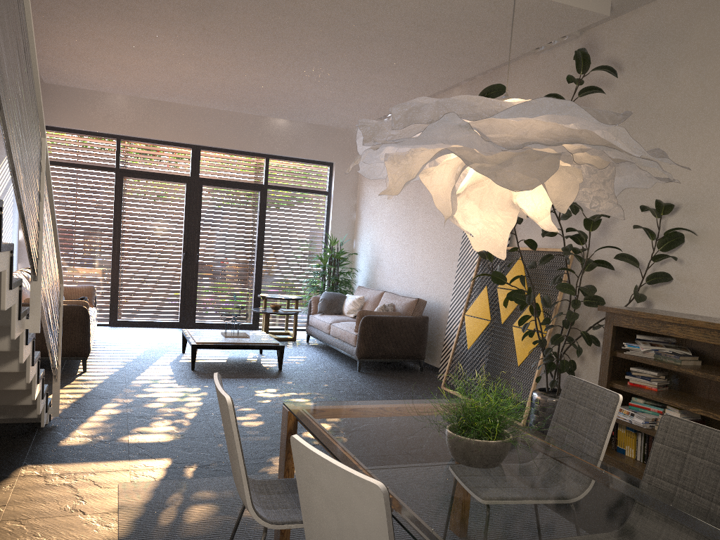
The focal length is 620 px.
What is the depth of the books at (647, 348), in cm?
449.6
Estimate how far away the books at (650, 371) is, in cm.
451.7
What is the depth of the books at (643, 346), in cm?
450.3
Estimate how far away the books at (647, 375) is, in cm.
452.3
